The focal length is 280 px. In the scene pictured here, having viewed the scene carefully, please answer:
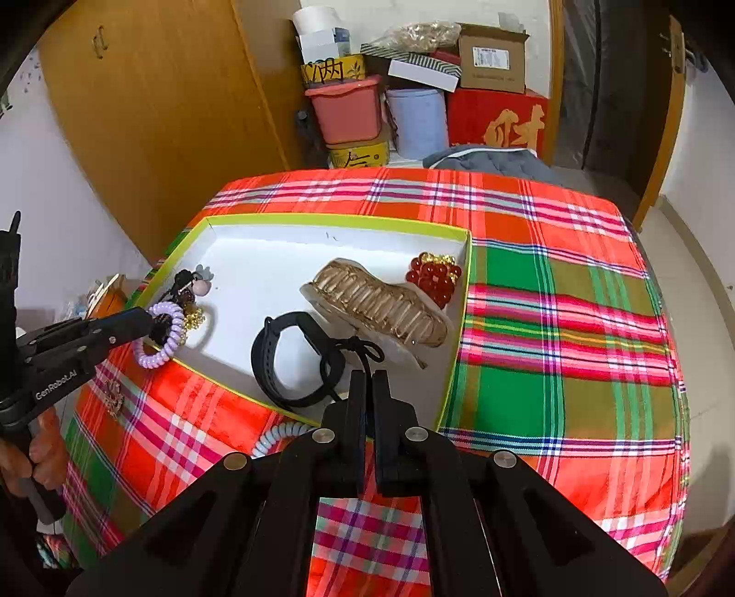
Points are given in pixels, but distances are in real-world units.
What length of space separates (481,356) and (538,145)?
1.109 m

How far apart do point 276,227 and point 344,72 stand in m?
0.727

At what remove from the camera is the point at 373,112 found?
739 mm

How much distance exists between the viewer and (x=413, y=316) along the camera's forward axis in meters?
0.139

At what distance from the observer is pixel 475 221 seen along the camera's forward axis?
24.3cm

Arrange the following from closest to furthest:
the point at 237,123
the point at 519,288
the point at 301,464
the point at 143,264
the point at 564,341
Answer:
the point at 301,464 < the point at 564,341 < the point at 519,288 < the point at 237,123 < the point at 143,264

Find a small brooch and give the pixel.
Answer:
[113, 397]

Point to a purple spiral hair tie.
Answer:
(161,335)

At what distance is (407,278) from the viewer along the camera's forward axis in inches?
8.01

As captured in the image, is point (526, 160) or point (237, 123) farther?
point (526, 160)

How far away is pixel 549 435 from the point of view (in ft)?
0.421

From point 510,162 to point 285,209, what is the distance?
714 mm

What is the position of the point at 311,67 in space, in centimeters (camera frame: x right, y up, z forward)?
(-16.5, 72.7, 61.3)

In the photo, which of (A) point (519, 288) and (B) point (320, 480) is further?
(A) point (519, 288)

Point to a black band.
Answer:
[285, 358]

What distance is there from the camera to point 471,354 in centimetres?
17.1

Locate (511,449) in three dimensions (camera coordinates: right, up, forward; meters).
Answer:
(0.083, -0.080, 0.130)

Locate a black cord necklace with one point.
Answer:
(353,344)

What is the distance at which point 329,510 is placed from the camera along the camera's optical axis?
12.7cm

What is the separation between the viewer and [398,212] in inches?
10.45

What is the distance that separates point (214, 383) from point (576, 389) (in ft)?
0.833
